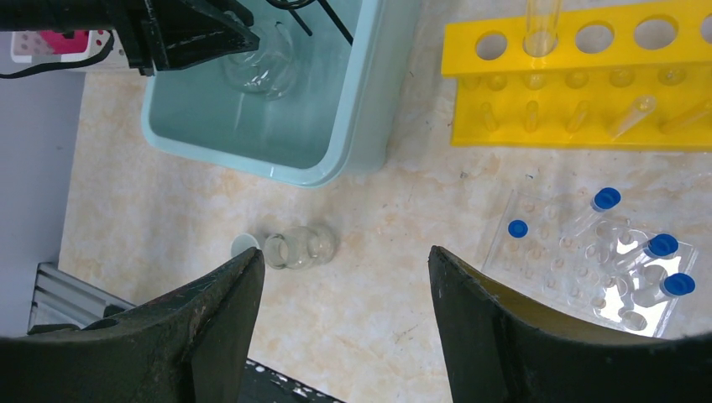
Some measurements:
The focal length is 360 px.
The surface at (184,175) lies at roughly 51 cm from the camera.
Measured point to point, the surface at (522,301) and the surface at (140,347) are 8 cm apart.
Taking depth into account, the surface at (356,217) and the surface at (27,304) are 67 cm apart.
